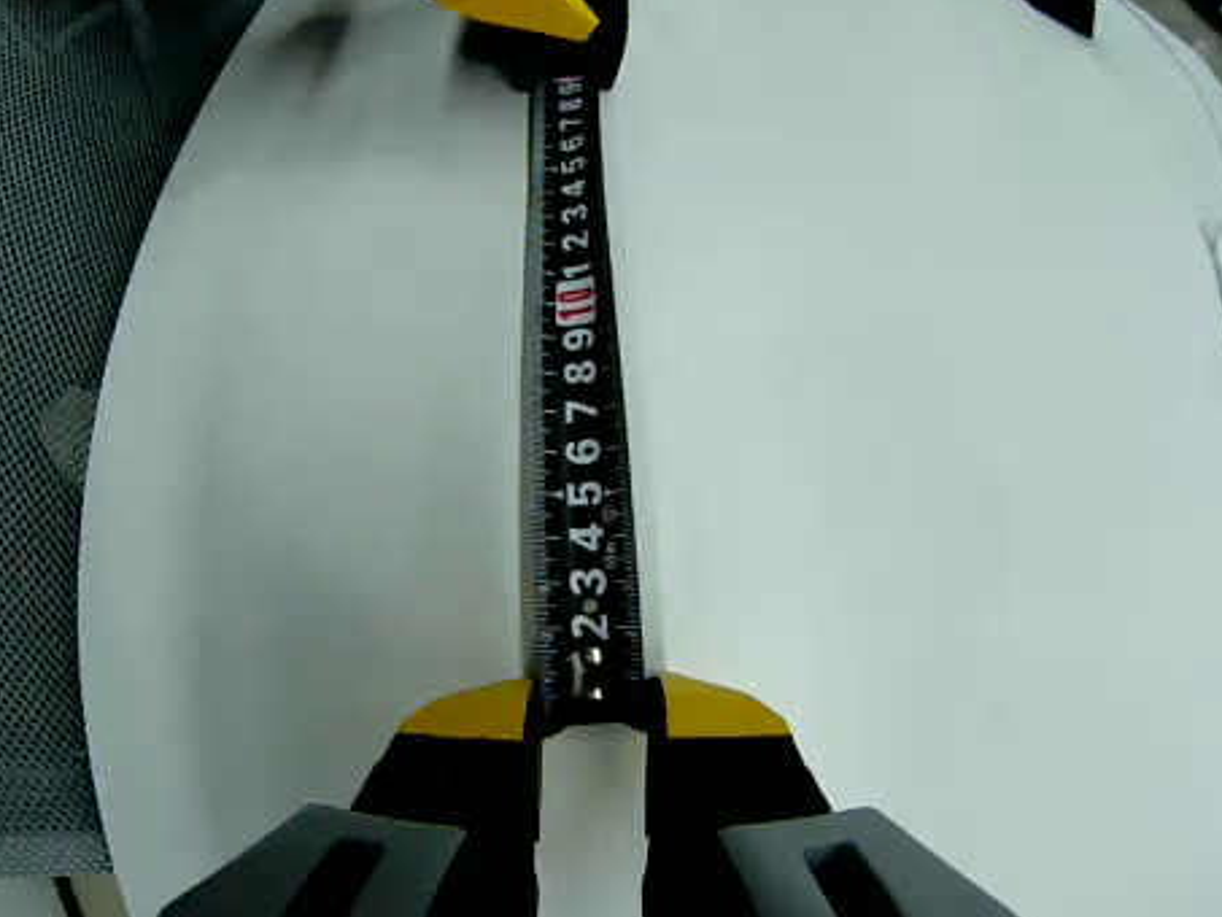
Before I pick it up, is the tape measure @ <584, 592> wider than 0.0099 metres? Yes
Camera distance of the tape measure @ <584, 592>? About 11.2 centimetres
